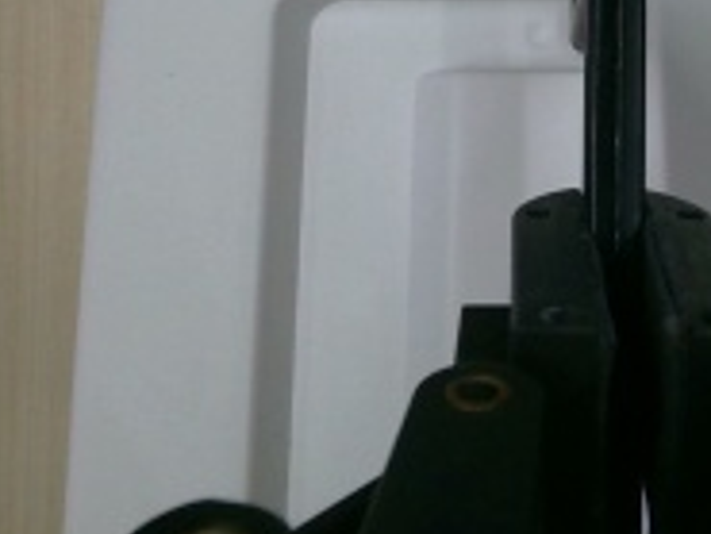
Operator: How far is the point at 320,243 from me, looking through this camera?
Robot: 140mm
Operator: How far is the handle at 616,63 from me, looking through this camera?
Robot: 86mm
Operator: How far is the point at 205,117 from me, looking through this camera?
Robot: 141mm
Operator: How far is the point at 470,144 from me, looking through this camera?
Robot: 129mm
Operator: How far is the point at 536,55 from me, looking through this camera?
Robot: 125mm
Operator: How far is the point at 470,397 from me, looking through this camera?
Robot: 72mm
Operator: 70mm: is the point at 113,224 farther than that from the camera? Yes or no?
Robot: yes
Operator: Guess how far the point at 263,428 is from the lens.
Robot: 139mm
